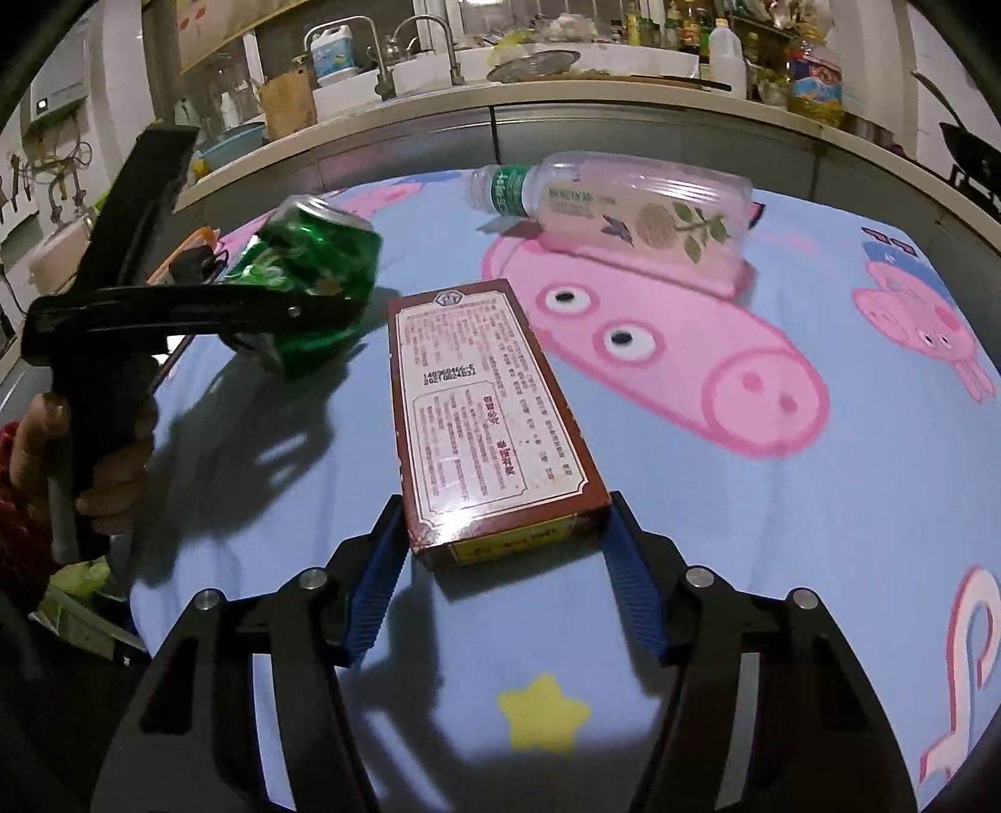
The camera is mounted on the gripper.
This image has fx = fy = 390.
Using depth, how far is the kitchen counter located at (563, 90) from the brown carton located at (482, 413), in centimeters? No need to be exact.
Approx. 73 cm
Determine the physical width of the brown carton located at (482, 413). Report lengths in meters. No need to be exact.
Approx. 0.06 m
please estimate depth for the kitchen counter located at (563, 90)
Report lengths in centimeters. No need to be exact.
Approx. 53 cm
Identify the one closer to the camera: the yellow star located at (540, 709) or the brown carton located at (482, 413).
The yellow star
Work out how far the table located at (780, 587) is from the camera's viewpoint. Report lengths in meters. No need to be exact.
Approx. 0.09 m
